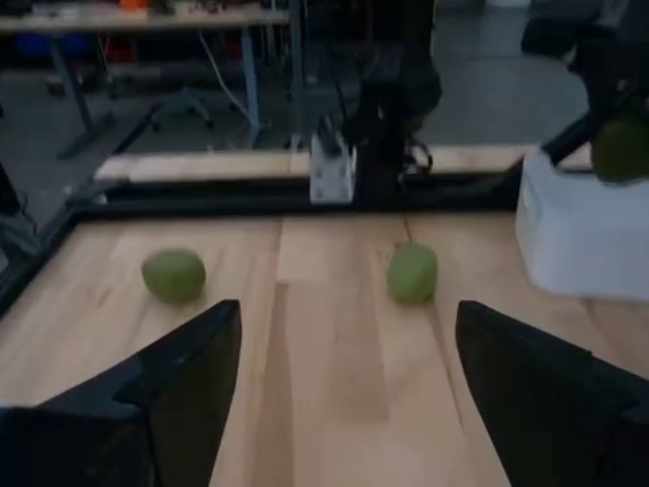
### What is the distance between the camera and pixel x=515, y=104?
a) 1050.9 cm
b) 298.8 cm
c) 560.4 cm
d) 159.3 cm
b

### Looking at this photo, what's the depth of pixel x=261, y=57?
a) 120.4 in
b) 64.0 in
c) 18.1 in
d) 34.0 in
a

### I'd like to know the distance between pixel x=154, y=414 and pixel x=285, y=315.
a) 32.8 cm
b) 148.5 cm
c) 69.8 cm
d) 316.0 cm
a

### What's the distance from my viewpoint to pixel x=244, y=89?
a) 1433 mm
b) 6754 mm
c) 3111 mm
c

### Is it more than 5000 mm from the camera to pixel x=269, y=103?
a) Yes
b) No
b

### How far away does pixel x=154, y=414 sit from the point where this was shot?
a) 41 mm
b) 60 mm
b

